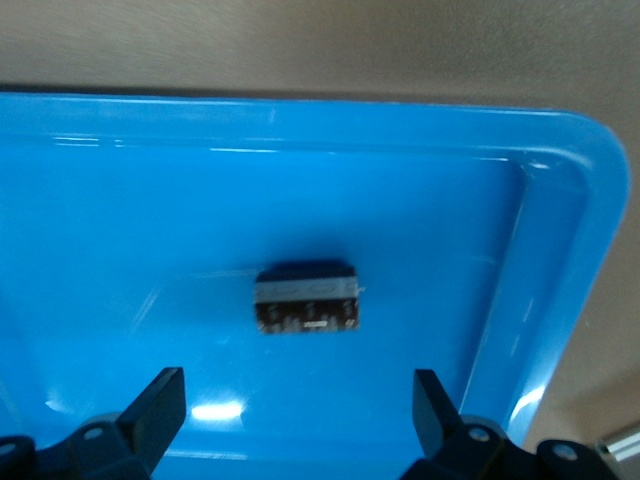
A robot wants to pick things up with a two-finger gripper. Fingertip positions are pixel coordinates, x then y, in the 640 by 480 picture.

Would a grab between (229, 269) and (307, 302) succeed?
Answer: No

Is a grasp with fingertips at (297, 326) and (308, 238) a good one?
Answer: Yes

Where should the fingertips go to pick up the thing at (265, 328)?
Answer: [[243, 278], [371, 279]]

